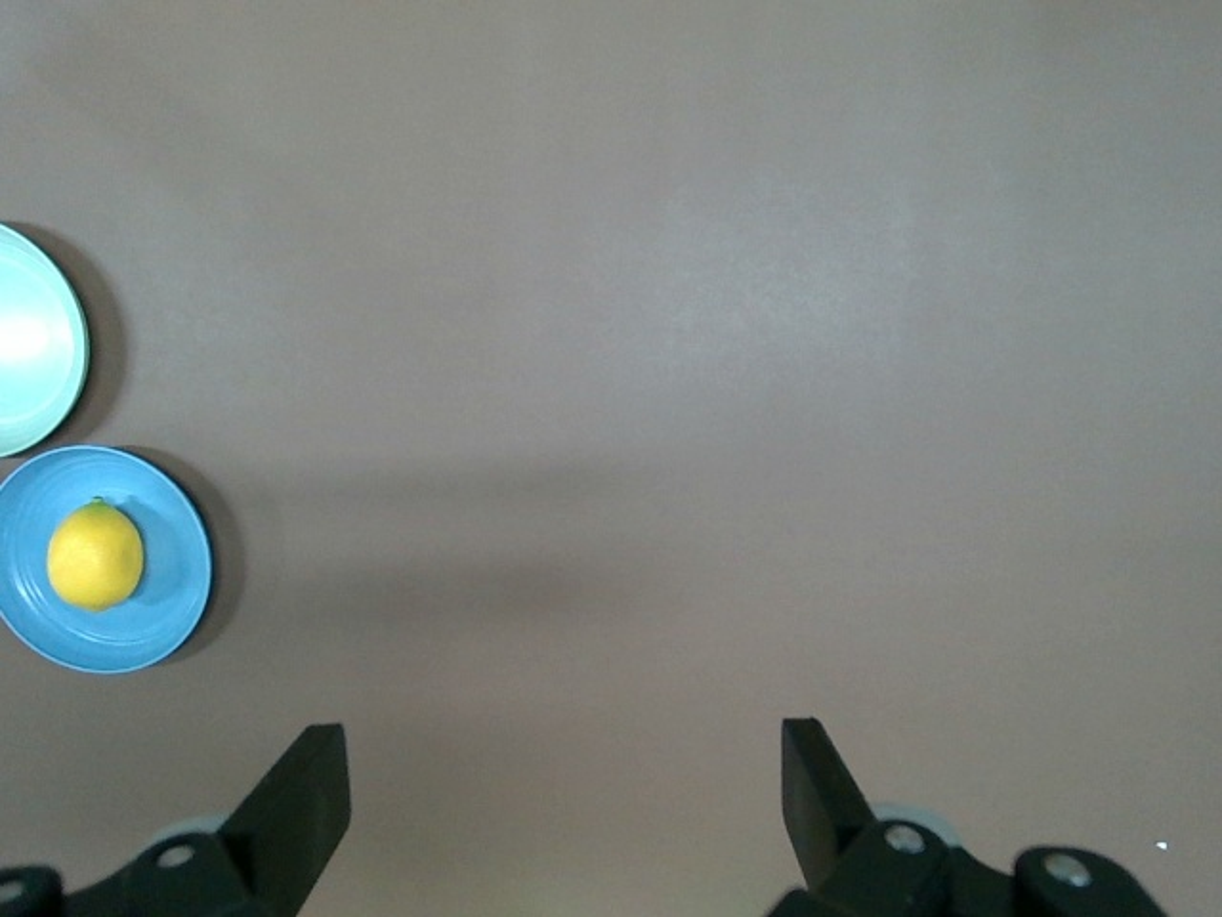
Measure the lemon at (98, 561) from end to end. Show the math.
Real size ≈ 7.5 cm
Opposite edges: (60, 523), (129, 592)
Size in the image = sqrt((129 - 60)^2 + (592 - 523)^2) = 98 px
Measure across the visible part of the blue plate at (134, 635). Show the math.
Real size ≈ 19.5 cm
Opposite edges: (105, 447), (105, 671)
Size in the image = 671 - 447 = 224 px
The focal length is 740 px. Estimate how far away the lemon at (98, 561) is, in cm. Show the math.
Depth = focal length * real size / size in the image = 740 * 7.5 / 98 = 56.6 cm
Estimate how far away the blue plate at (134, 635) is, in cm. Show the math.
Depth = focal length * real size / size in the image = 740 * 19.5 / 224 = 64.4 cm
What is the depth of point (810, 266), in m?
0.59
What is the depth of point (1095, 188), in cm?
57.5
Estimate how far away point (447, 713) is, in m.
0.65
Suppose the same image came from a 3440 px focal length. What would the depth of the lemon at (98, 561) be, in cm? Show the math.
Depth = focal length * real size / size in the image = 3440 * 7.5 / 98 = 263.3 cm
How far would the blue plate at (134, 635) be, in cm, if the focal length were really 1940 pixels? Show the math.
Depth = focal length * real size / size in the image = 1940 * 19.5 / 224 = 168.9 cm
